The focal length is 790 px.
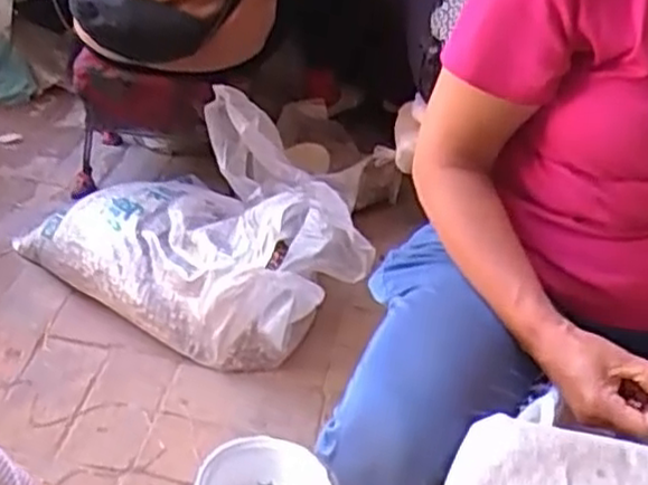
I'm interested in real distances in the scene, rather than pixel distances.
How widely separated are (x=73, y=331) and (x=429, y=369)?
0.751 metres

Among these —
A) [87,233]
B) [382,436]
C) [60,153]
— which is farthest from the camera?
[60,153]

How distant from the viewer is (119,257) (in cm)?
128.6

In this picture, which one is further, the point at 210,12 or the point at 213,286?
the point at 210,12

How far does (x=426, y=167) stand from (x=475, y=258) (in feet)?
0.368

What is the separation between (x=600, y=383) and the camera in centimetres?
70.3

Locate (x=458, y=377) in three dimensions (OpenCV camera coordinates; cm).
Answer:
(12.0, 12.1, 71.8)

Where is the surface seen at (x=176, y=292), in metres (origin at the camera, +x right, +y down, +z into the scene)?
(-0.233, 0.079, 1.245)

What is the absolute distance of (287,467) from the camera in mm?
1077

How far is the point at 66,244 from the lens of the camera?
1316 mm

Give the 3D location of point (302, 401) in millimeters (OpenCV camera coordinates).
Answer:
(-33, 249, 1241)

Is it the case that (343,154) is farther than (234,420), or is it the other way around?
(343,154)

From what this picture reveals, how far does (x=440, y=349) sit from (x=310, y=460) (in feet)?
1.309

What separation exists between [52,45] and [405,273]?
1.453 metres

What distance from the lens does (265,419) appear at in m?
1.185

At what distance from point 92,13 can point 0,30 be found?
66.0 cm

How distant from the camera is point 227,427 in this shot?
115.6 cm

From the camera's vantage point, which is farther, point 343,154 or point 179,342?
point 343,154

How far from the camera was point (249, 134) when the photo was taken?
4.623 ft

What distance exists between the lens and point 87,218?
1.331m

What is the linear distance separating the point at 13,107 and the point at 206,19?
690 millimetres

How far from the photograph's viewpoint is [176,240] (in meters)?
1.288

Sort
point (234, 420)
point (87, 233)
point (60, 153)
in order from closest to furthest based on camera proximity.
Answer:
point (234, 420) → point (87, 233) → point (60, 153)
